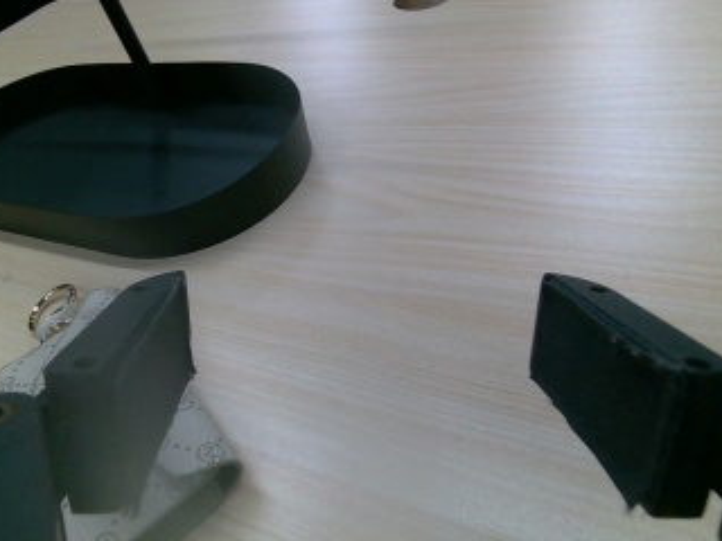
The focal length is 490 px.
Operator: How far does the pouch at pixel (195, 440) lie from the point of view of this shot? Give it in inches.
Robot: ~6 in.
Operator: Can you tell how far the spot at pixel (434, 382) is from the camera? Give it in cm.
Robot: ~19 cm.
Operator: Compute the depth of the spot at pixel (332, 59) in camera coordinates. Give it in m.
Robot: ~0.37 m.
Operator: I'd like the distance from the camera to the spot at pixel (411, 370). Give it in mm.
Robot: ~190 mm.
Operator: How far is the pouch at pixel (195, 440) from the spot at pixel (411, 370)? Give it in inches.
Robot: ~3 in.
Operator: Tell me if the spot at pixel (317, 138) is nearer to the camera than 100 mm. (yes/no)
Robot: No.
